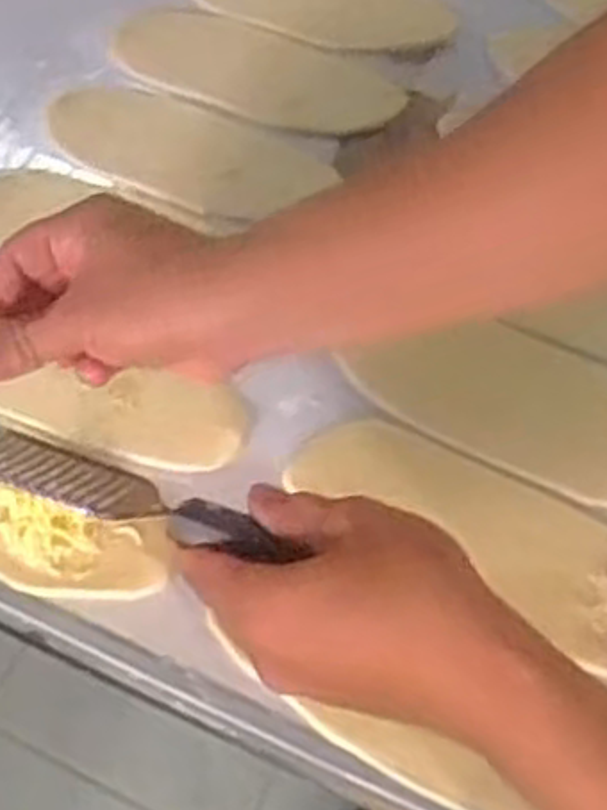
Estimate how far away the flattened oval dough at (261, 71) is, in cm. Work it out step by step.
Edge pixels: (118, 30), (394, 118)
Physical span ≈ 18.0 cm
Apparent span = √((394 - 118)² + (118 - 30)²) = 290 px
Focal length ≈ 1230 px
Depth = focal length × physical span / apparent span = 1230 × 18.0 / 290 = 76.3 cm
